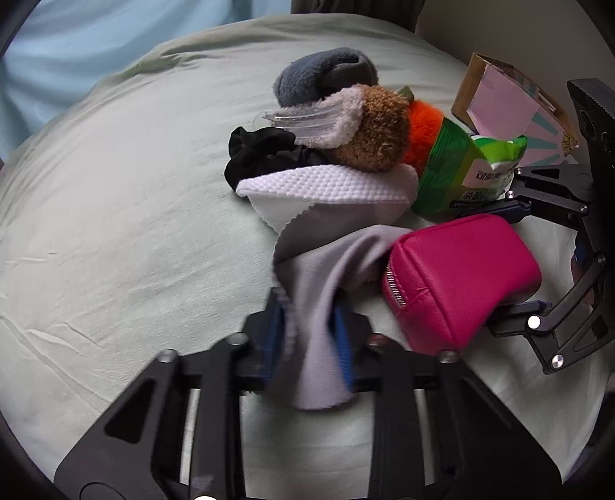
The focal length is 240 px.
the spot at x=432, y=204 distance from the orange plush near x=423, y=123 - 7 centimetres.
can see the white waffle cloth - Yes.
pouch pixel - x=462, y=277
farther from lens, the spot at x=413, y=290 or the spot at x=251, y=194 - The spot at x=251, y=194.
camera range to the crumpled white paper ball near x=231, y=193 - Crumpled white paper ball not visible.
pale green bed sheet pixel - x=115, y=230
